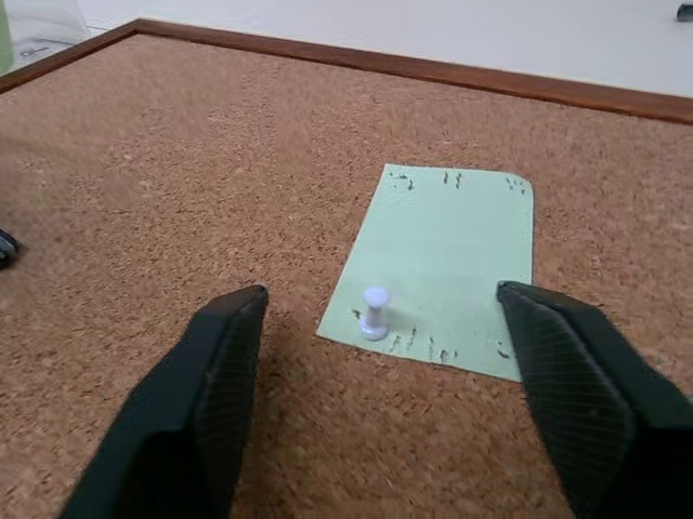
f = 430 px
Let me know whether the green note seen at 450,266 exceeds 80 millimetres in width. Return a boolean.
false
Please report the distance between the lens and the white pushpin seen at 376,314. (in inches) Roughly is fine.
4
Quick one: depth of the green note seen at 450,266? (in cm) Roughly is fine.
12
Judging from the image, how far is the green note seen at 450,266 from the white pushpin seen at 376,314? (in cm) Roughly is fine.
3
